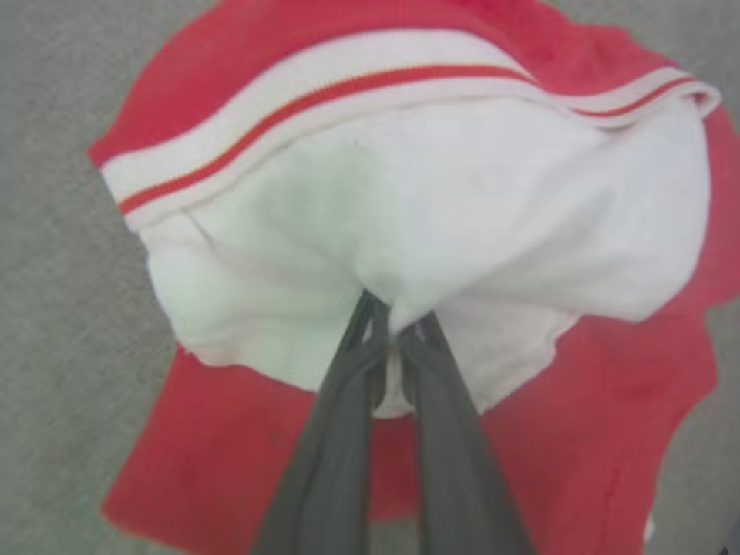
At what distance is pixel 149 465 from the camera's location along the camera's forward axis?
0.116 m

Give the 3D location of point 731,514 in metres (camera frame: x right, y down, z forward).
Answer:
(0.162, 0.108, 0.149)

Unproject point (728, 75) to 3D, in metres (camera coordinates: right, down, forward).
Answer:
(0.177, -0.101, 0.160)

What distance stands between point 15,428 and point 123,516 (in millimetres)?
41

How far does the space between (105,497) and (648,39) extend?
0.271 meters

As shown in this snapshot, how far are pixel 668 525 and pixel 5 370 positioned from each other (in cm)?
24.3

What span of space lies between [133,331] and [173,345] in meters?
0.013

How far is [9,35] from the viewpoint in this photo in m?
0.134

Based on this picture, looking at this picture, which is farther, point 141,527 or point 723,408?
point 723,408

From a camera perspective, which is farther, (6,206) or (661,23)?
(661,23)

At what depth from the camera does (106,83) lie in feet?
0.433

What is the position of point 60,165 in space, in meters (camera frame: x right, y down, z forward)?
(-0.100, -0.036, 0.127)

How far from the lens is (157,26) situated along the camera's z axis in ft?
0.447

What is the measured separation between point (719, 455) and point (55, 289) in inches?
10.27

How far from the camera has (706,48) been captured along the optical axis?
160 mm

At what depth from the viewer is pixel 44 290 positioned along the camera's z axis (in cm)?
12.1

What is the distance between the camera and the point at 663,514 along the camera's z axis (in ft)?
0.459

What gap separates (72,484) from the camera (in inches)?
4.50

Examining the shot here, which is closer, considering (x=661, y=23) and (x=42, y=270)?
(x=42, y=270)

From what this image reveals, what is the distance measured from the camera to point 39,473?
0.114m

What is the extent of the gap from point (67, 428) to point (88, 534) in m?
0.031
